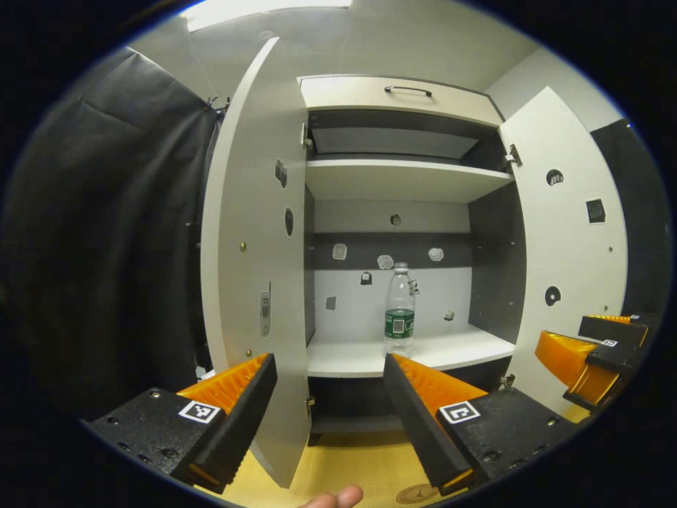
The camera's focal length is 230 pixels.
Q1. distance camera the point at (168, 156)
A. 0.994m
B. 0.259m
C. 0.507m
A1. C.

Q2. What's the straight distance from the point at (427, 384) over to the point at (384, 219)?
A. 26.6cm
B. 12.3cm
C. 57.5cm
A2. C.

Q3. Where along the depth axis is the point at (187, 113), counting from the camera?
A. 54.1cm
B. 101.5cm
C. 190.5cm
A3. A.

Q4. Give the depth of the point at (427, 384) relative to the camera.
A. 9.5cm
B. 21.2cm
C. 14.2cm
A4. A.

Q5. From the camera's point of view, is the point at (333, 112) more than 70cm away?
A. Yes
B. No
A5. B.

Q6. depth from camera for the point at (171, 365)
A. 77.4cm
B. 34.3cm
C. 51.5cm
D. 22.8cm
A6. C.

